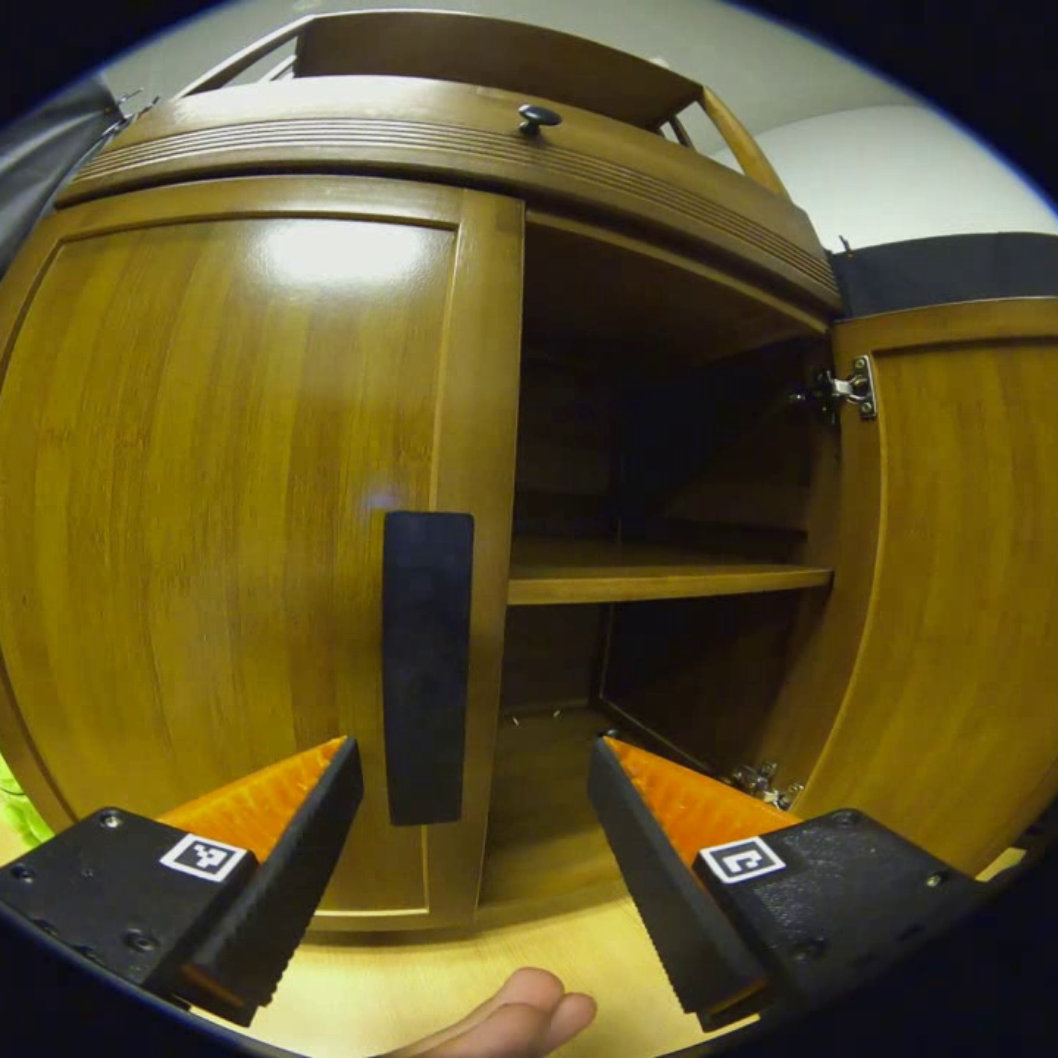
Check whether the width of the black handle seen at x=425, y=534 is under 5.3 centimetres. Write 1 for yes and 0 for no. 1
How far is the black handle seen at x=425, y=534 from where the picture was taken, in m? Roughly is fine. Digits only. 0.14
